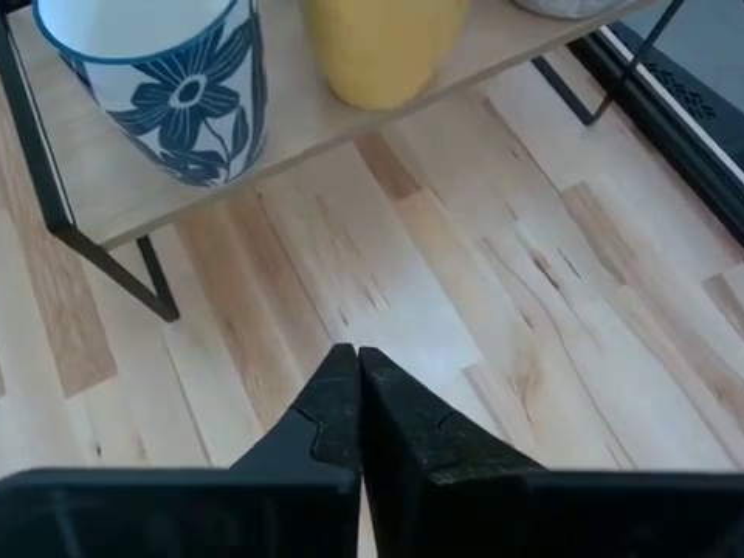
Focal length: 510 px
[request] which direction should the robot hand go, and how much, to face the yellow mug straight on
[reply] 2cm right / 8cm up
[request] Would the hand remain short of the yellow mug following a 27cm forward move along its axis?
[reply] no
